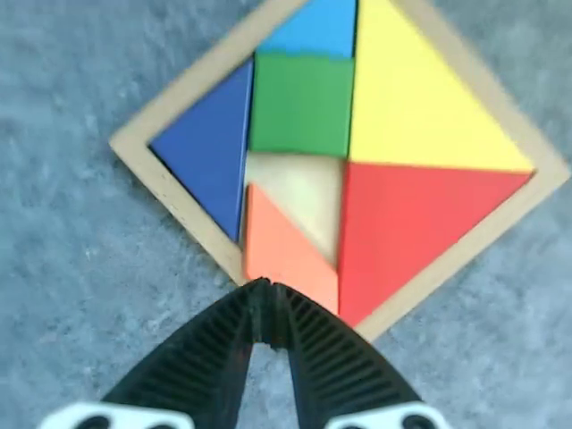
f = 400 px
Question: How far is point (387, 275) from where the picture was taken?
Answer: Close to 15.0 cm.

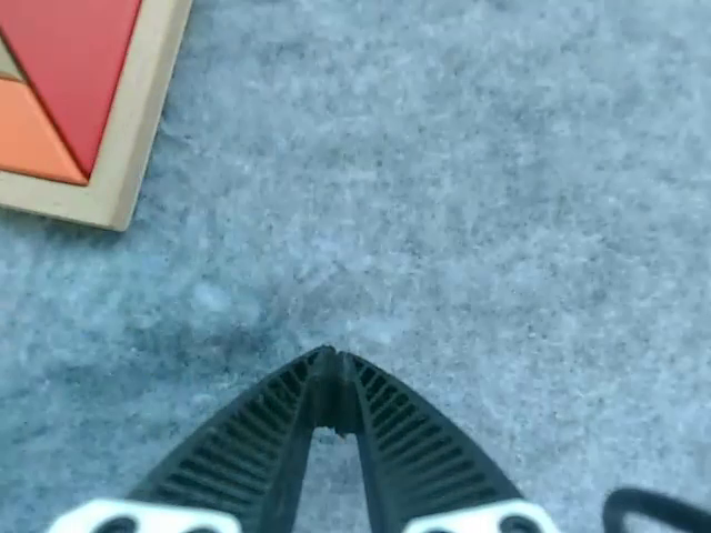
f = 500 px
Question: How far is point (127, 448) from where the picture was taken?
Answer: Close to 13.0 cm.

